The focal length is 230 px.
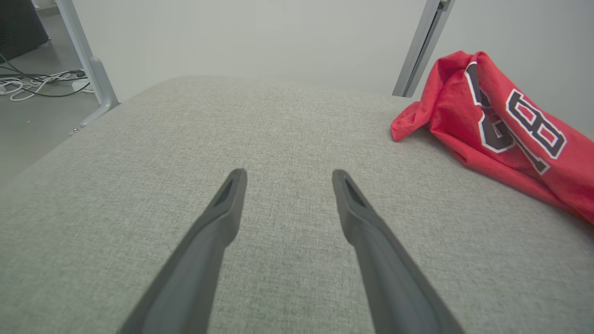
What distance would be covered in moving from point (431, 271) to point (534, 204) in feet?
0.443

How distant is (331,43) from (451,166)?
50.1cm

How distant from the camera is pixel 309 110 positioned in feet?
0.995

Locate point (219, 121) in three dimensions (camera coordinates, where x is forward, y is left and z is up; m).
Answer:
(0.266, 0.090, 0.043)

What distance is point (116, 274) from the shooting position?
0.437 ft

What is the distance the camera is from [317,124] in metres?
0.274

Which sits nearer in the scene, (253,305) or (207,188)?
(253,305)

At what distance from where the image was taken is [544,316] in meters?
0.126

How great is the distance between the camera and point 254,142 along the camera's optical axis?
23.5 cm

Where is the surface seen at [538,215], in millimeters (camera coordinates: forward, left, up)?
(183, -204, -48)

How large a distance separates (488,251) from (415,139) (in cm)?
13.4

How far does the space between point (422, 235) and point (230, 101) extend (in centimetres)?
27.0

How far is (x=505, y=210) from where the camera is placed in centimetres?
18.4

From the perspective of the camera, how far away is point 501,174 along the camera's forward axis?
0.676 ft

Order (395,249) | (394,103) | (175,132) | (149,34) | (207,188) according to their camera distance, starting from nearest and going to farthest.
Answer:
(395,249), (207,188), (175,132), (394,103), (149,34)

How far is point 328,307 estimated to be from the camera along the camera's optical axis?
4.95 inches

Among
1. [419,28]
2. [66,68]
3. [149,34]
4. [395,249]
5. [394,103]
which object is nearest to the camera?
[395,249]

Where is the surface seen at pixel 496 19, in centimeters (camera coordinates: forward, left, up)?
(52.8, -48.5, 33.9)

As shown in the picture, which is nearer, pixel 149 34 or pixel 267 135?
pixel 267 135

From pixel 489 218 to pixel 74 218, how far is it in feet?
1.043

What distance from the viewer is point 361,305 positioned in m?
0.127

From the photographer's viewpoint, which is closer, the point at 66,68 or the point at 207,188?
the point at 207,188

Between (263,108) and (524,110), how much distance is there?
10.69 inches
